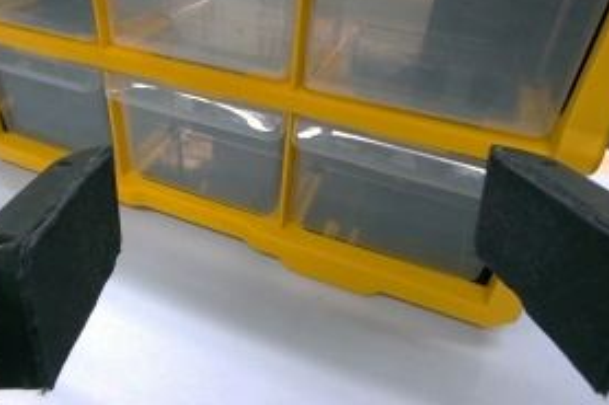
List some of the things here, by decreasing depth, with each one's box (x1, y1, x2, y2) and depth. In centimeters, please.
- clear plastic drawer: [107, 74, 285, 215], 29.2 cm
- clear plastic drawer: [294, 118, 484, 280], 25.8 cm

